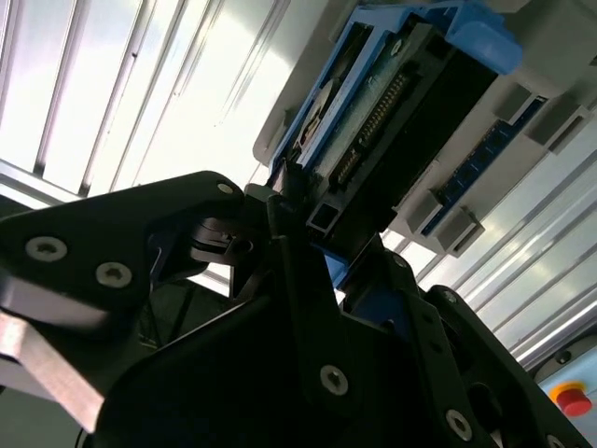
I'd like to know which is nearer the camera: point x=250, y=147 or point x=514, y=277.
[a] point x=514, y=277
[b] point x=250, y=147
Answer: [b]
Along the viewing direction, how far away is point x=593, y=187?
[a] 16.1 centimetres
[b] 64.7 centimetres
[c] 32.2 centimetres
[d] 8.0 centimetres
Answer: [c]
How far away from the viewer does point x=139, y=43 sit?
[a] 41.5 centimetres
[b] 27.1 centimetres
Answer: [b]
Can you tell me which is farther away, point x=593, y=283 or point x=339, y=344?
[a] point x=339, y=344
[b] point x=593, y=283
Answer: [b]
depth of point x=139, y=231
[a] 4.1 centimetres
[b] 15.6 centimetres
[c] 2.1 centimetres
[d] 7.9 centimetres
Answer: [d]
